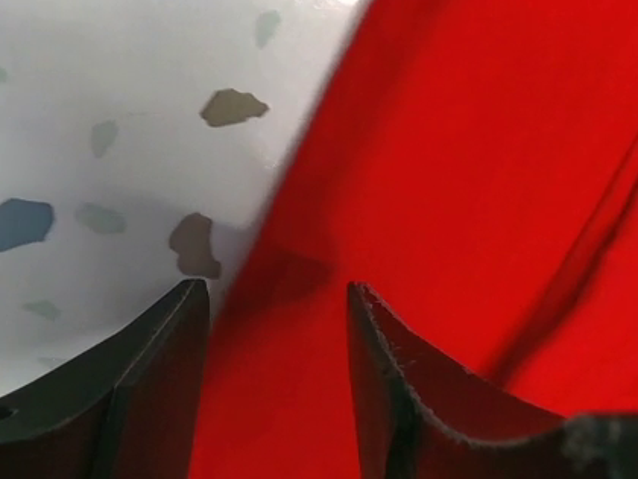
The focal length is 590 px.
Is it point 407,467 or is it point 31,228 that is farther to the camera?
point 31,228

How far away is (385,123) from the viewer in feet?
0.484

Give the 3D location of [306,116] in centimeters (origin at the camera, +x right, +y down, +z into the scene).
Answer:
(-0.3, -3.0, 14.1)

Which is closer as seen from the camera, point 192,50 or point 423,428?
point 423,428

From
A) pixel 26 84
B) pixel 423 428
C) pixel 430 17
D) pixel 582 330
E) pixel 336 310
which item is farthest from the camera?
pixel 582 330

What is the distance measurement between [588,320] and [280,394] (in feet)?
0.388

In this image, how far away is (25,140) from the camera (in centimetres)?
11.9

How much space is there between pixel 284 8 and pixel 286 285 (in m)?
0.071

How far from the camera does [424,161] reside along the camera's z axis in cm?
15.6

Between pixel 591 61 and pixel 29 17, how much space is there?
0.470ft

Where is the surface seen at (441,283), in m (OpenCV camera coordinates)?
(0.036, 0.013, 0.179)

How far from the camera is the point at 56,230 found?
0.130 m

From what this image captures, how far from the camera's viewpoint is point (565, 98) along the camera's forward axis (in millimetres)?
166

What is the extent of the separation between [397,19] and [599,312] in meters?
0.141

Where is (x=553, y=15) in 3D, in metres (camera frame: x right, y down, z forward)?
(0.062, -0.059, 0.152)

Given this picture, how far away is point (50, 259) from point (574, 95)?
0.145 meters

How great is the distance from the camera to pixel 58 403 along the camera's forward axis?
0.249 ft

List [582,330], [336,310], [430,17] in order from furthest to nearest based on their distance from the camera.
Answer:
1. [582,330]
2. [336,310]
3. [430,17]

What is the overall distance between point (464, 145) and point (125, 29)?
3.58 inches

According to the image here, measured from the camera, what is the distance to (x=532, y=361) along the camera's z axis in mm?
217

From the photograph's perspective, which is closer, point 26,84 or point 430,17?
point 26,84

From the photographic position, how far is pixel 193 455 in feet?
0.568

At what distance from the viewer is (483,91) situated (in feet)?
0.504
